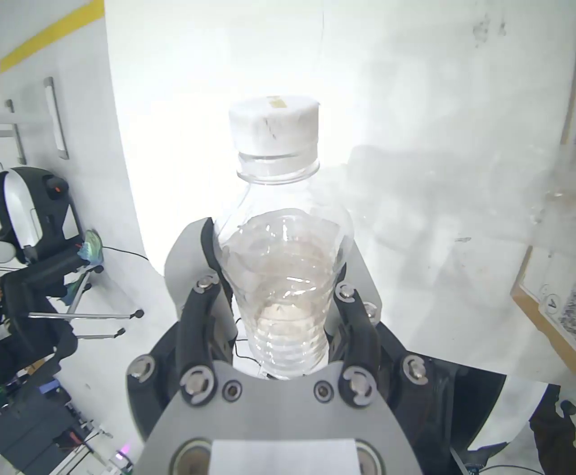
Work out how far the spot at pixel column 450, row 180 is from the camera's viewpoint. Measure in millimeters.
180 mm

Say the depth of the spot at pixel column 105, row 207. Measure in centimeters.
133.6 cm

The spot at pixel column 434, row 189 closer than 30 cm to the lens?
Yes

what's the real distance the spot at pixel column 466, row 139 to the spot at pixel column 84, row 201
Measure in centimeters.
193.9 cm

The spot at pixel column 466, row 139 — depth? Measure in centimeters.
16.5 cm

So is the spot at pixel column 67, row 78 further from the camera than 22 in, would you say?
Yes

